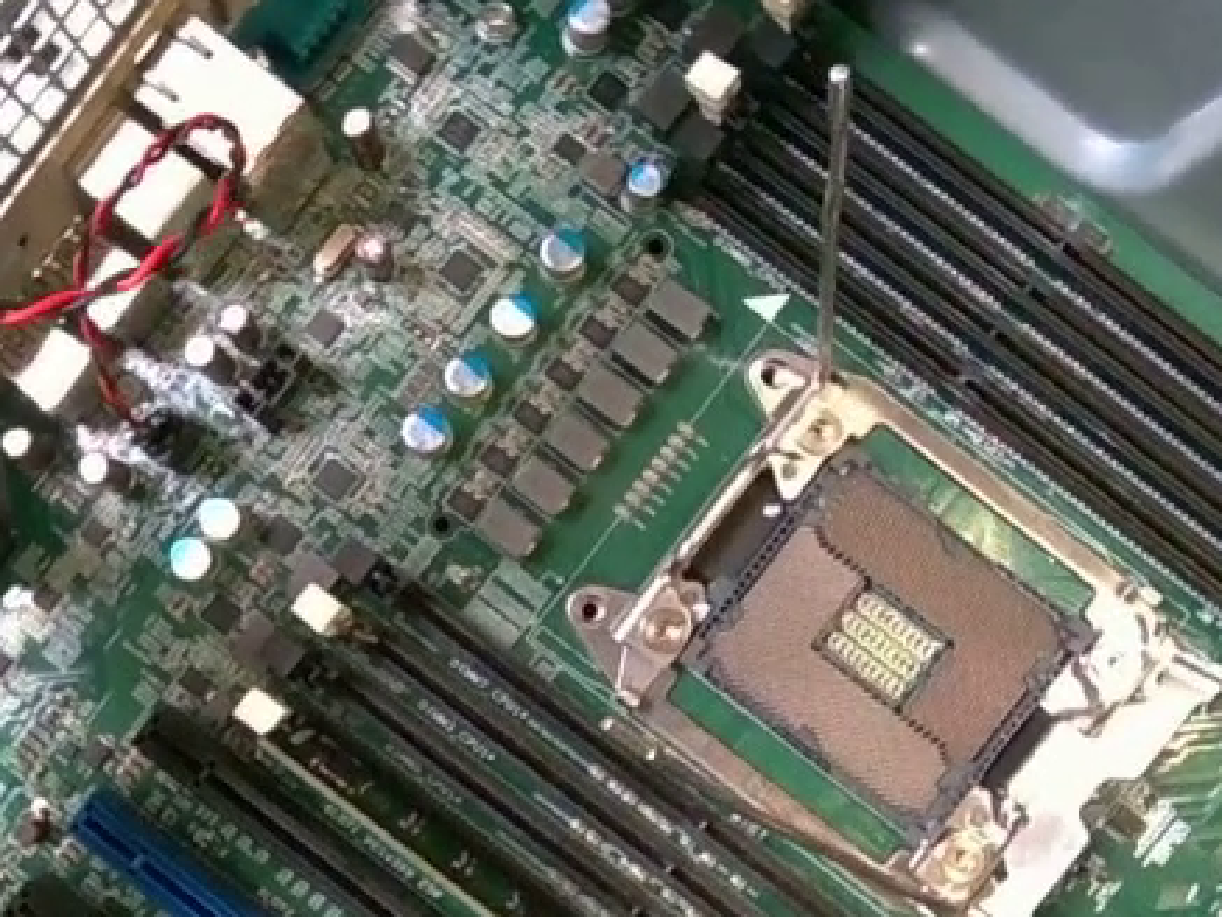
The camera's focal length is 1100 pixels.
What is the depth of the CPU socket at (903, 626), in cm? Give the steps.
True size ~ 7.9 cm
Opposite edges: (758, 812), (1014, 487)
Size in pixels = sqrt((1014 - 758)**2 + (812 - 487)**2) = 414 px
Distance = focal length * true size / size in pixels = 1100 * 7.9 / 414 = 21.0 cm
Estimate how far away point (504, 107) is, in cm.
21.1
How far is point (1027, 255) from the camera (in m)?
0.208
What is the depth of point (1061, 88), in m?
0.196
